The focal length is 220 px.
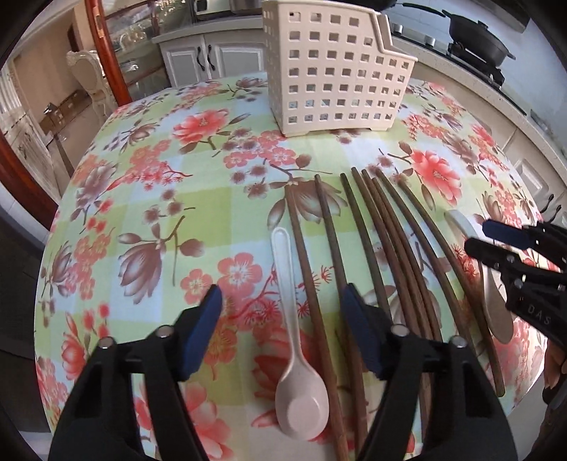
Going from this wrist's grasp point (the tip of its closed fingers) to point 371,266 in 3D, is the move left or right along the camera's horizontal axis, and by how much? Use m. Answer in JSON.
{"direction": "right", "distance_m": 0.064}

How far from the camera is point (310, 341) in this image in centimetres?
12.7

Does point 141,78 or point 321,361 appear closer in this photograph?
point 321,361

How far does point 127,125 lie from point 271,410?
16.50 inches

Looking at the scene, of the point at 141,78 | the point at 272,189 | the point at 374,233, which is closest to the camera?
the point at 374,233

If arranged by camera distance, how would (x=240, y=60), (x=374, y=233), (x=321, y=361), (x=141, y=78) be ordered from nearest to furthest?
(x=321, y=361) → (x=374, y=233) → (x=240, y=60) → (x=141, y=78)

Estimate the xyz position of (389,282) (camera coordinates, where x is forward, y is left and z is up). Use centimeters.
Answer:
(14.3, -7.8, -3.5)

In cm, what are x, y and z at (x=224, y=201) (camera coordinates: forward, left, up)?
(17.8, 4.9, 2.6)

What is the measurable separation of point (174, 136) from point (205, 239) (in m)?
0.16

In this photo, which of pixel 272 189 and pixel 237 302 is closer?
pixel 237 302

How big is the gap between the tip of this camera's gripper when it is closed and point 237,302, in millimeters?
33

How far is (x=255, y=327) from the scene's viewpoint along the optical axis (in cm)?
13.1

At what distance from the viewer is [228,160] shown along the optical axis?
20.3cm

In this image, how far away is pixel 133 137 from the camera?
24.2 cm

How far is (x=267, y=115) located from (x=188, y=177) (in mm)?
126

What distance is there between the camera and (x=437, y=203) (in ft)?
0.58

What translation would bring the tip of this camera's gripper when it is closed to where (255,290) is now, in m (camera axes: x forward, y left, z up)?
(0.012, 0.018, -0.004)

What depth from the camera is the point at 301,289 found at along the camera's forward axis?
14.3 cm

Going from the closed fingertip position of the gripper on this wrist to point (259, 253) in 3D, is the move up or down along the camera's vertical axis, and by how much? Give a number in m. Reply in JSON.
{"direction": "up", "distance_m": 0.021}

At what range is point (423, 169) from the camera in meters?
0.20

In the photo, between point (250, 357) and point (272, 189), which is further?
point (272, 189)

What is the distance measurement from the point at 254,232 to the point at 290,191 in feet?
0.16

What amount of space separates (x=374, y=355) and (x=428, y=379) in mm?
95

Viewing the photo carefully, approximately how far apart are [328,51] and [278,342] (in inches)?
9.02

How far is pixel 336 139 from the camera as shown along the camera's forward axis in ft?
0.71

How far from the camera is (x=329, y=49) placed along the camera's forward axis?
5.22 inches

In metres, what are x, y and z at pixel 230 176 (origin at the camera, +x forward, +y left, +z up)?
(0.192, 0.047, 0.052)
